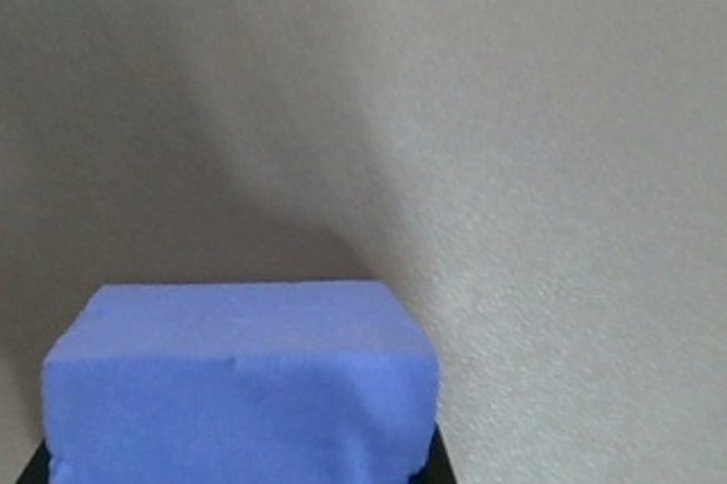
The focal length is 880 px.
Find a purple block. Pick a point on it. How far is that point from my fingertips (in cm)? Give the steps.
Where the fingertips would meet: pixel (245, 462), depth ≈ 16.4 cm
Purple block: pixel (239, 432), depth ≈ 13.3 cm
Forward = object depth - fingertip depth = 13.3 - 16.4 = -3.1 cm
Right of the fingertips ≈ 0.1 cm
Down from the fingertips ≈ -1.6 cm
Straight-line distance = √(forward² + right² + down²) = √((-3.1)² + 0.1² + (-1.6)²) = 3.5 cm
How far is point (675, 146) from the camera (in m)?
0.192
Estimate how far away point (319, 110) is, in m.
0.189
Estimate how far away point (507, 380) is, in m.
0.191
